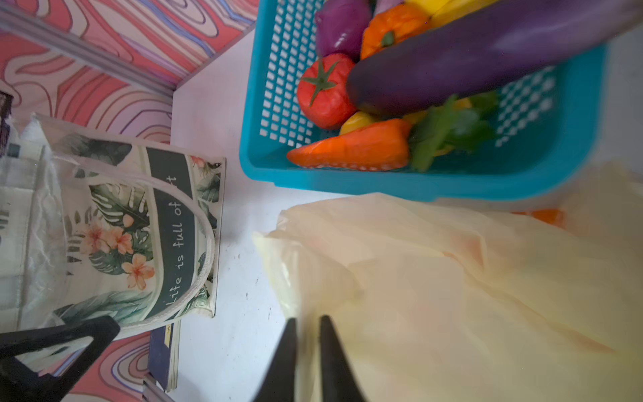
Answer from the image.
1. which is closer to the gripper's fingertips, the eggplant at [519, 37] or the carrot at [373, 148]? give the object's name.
The carrot
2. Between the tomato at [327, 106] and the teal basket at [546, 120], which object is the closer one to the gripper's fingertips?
The teal basket
